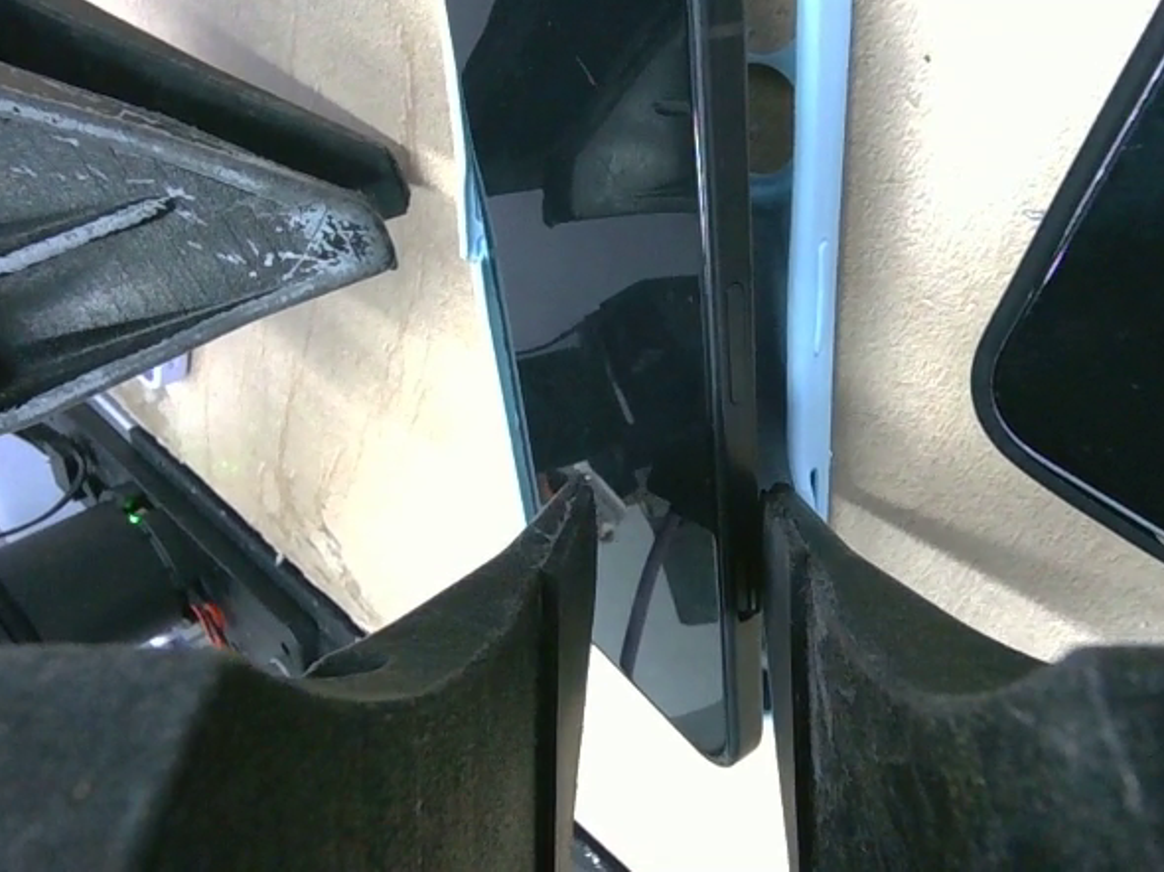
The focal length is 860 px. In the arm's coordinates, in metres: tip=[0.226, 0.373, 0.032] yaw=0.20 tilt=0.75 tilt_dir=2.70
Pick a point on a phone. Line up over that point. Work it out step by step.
Phone: pixel (598, 48)
Where the gripper would land: (677, 499)
Gap right in the picture ~ -0.013 m
Gap up in the picture ~ 0.072 m
Picture right, in the arm's axes = (cos(yaw), sin(yaw)) = (cos(0.20), sin(0.20)) = (0.980, 0.199)
Picture up, in the arm's axes = (-sin(yaw), cos(yaw)) = (-0.199, 0.980)
Move = gap right * picture right + gap up * picture up = -0.013 * (0.980, 0.199) + 0.072 * (-0.199, 0.980) = (-0.027, 0.068) m
New position = tip + move = (0.226, 0.373) + (-0.027, 0.068) = (0.199, 0.441) m
Distance to move = sqrt((-0.027)**2 + 0.068**2) = 0.073 m
Lined up before the move (within 0.02 m)? 0.073 >= 0.02, so no
